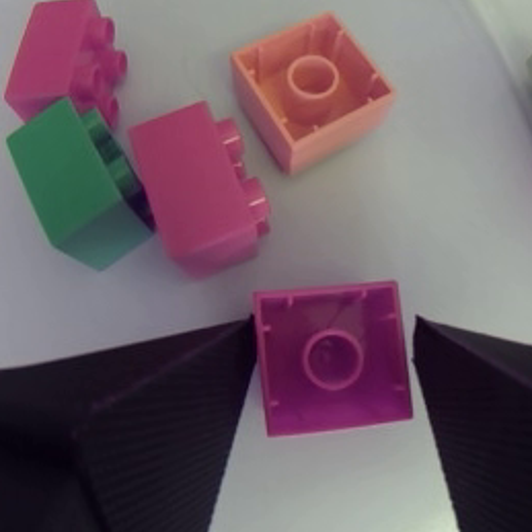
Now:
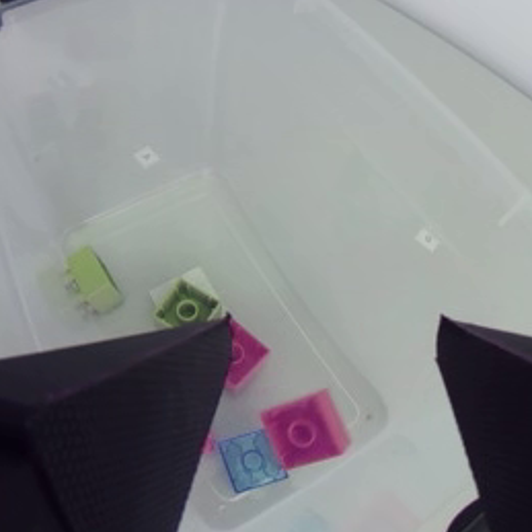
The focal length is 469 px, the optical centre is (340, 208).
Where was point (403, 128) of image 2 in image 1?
out of view
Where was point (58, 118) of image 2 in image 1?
out of view
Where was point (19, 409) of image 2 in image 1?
on the gripper
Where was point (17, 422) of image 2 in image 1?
on the gripper
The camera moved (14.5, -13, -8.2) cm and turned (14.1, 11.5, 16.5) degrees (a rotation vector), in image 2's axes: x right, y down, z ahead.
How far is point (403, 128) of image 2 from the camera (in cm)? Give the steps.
In image 1: out of view, so can't triangulate
Depth by eye ≈ 19.4 cm
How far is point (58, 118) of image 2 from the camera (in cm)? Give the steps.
In image 1: out of view, so can't triangulate
Depth by eye ≈ 23.2 cm
